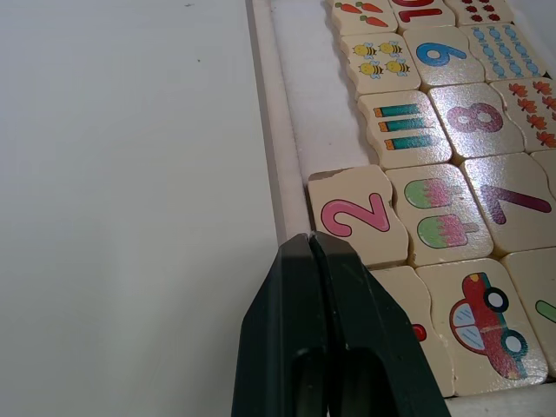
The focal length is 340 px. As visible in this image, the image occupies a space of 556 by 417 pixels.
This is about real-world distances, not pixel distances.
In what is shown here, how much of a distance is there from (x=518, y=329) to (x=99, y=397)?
11.9 cm

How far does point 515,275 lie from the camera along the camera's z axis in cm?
10.4

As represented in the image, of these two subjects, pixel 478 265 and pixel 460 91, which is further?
pixel 460 91

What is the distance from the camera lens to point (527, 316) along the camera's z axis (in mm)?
99

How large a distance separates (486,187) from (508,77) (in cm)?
6.0

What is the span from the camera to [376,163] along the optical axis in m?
0.125

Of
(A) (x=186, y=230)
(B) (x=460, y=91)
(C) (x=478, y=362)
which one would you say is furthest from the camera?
(B) (x=460, y=91)

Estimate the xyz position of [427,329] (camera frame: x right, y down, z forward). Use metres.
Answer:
(0.043, 0.034, 0.097)

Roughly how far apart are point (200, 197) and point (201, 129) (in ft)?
0.100

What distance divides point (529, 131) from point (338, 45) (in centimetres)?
8.6

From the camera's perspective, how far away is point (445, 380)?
9.1 cm

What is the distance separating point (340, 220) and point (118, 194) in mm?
78

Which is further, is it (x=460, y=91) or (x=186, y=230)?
(x=460, y=91)

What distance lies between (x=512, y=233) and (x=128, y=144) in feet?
0.457

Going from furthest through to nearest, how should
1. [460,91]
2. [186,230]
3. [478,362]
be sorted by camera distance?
[460,91]
[186,230]
[478,362]

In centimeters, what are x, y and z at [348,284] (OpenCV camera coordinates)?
(1.5, 1.6, 7.2)

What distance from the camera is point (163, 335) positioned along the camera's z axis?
0.325 ft

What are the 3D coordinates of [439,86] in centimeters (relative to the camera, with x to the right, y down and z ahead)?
(6.7, -5.1, 14.0)

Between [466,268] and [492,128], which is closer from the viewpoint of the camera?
[466,268]

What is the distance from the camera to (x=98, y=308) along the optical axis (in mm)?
103

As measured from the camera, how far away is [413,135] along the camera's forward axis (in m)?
0.128

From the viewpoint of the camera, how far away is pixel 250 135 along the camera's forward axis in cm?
13.2

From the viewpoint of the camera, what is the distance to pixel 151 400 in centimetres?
9.2
